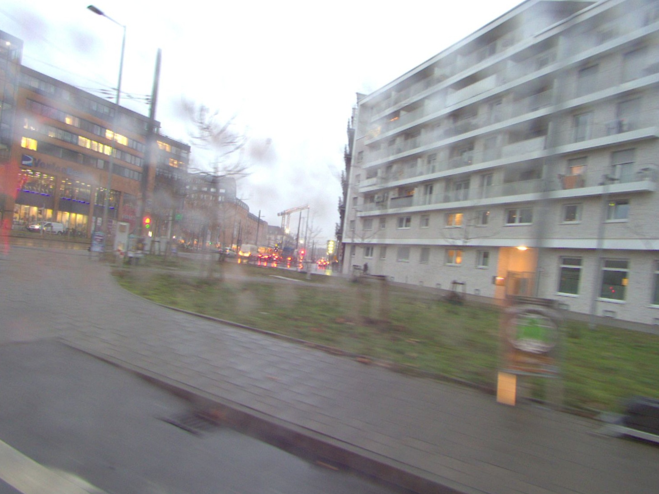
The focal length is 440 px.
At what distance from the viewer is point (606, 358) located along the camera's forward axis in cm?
963

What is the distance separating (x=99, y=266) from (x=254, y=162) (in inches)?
288

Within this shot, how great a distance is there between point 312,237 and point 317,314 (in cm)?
2973

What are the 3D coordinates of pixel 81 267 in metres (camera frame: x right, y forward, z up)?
(-8.44, 14.59, -0.68)

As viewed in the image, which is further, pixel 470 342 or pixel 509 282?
pixel 509 282

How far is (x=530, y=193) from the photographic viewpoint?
1217 inches

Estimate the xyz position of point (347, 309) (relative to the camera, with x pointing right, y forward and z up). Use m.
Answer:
(0.52, 12.96, -1.76)

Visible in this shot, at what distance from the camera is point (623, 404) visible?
5.93 metres

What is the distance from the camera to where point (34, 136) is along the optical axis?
248 feet

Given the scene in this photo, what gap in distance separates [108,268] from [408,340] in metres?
11.9

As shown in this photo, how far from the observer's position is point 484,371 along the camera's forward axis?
6.67 metres

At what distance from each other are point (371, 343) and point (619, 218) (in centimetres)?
2465

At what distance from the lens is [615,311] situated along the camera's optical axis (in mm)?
25857

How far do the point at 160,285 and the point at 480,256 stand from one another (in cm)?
2902

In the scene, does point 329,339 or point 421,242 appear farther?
point 421,242

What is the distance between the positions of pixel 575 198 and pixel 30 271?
2901 centimetres

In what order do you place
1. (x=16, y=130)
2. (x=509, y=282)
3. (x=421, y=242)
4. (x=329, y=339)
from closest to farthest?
(x=329, y=339)
(x=509, y=282)
(x=421, y=242)
(x=16, y=130)

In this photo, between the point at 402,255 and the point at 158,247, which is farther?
the point at 402,255

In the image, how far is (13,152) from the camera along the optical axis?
7281cm

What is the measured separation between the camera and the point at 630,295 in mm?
25295

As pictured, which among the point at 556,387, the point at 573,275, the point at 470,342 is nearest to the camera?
the point at 556,387

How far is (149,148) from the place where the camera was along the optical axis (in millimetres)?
18495

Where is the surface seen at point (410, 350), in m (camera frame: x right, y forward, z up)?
(1.35, 7.46, -1.69)
